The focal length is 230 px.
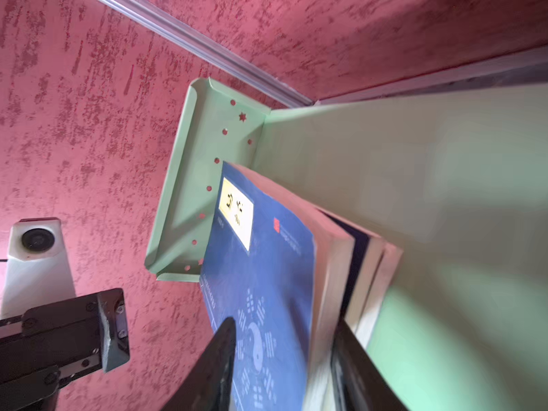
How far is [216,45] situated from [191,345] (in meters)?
0.77

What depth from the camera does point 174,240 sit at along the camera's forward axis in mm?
252

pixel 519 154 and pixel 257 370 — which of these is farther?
pixel 257 370

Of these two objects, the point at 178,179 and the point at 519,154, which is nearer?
the point at 519,154

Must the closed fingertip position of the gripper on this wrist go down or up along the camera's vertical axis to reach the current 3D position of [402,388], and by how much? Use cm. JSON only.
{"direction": "down", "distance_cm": 2.6}

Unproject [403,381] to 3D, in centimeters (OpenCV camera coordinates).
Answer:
(5.7, 7.1, 10.1)

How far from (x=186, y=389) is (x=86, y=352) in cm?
23.0

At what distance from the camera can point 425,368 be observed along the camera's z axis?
0.310ft

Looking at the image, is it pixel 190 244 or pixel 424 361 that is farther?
pixel 190 244

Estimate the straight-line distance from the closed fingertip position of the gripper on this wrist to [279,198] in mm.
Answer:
59

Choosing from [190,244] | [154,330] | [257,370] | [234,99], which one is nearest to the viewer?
[257,370]

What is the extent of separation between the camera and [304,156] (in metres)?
0.19

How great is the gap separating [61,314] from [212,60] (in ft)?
1.81

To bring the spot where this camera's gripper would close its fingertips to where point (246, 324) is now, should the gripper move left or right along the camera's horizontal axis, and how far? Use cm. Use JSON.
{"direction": "left", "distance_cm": 2.0}

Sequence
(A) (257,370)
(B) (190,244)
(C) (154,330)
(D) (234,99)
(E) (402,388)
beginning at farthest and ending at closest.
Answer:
(C) (154,330) > (B) (190,244) > (D) (234,99) > (A) (257,370) > (E) (402,388)

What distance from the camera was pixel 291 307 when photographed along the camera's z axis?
0.339 feet

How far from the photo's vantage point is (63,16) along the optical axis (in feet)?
1.44

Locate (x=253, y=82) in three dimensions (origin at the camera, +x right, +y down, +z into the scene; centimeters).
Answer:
(-5.5, -30.8, 61.3)

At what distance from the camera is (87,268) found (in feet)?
1.76

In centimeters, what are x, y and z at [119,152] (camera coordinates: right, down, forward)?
(-34.5, -11.0, 52.2)

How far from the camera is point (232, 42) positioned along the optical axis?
1.703 ft

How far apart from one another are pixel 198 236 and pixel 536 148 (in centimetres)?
26.3

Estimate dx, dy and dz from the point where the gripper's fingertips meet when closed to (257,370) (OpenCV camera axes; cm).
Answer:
(-1.2, 3.8, 3.6)

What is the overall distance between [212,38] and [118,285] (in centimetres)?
59.3

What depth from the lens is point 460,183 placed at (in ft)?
0.31

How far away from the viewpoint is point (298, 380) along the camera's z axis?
0.10 m

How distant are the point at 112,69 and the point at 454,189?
0.63m
